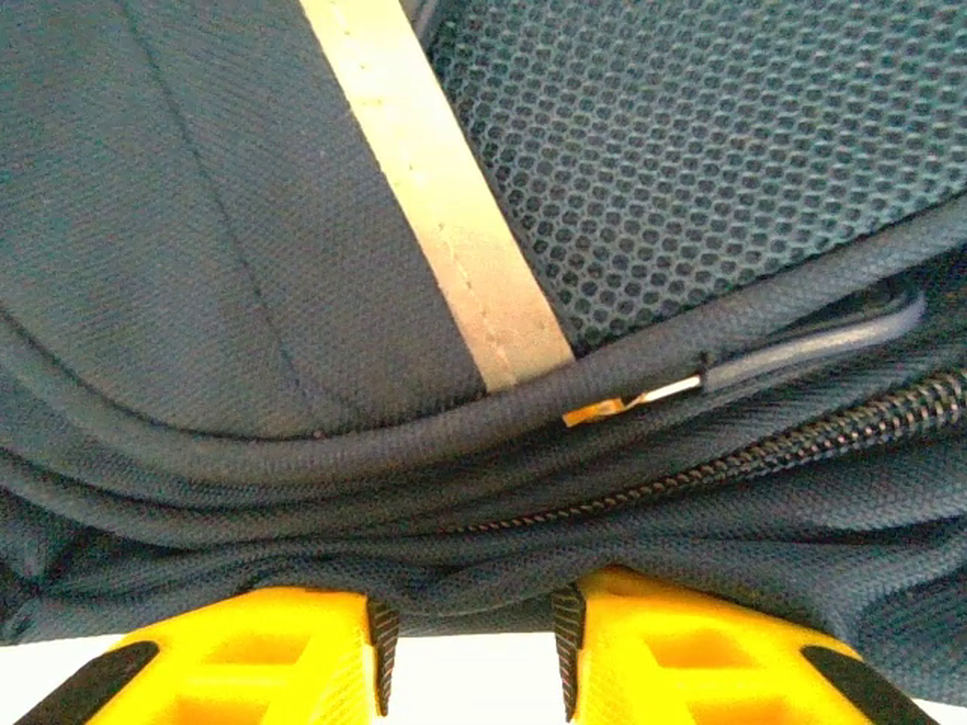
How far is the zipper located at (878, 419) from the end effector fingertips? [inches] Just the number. 2.4
